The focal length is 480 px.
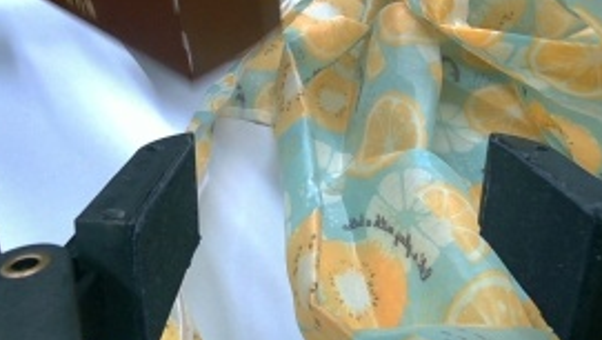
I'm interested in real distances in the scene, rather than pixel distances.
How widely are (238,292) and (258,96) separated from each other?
0.117 metres

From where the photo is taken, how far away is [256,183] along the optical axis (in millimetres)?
261

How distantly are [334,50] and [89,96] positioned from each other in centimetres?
17.5

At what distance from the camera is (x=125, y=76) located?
1.099 ft

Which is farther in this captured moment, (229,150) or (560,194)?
(229,150)

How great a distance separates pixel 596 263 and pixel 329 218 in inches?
6.14

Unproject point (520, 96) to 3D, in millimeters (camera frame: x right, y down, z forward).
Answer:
(125, -42, 272)

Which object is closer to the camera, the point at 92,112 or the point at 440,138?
the point at 440,138

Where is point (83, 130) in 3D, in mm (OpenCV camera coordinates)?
(-137, -25, 301)

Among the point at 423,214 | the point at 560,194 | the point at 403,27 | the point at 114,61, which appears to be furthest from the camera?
the point at 114,61

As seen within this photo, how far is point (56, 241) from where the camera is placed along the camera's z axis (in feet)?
0.801

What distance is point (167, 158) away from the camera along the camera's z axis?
88 millimetres

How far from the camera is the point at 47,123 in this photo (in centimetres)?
30.8

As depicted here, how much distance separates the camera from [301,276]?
173mm

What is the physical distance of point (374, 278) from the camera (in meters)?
0.202

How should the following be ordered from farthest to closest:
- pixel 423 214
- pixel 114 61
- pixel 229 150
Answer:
pixel 114 61 → pixel 229 150 → pixel 423 214

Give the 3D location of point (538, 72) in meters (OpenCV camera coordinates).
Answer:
(0.105, -0.043, 0.211)

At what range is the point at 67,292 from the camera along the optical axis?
61 millimetres

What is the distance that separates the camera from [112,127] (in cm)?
30.0

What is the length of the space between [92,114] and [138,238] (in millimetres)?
268

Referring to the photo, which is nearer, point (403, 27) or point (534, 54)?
point (534, 54)

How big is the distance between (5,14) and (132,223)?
1.445ft

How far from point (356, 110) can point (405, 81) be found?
0.130 feet
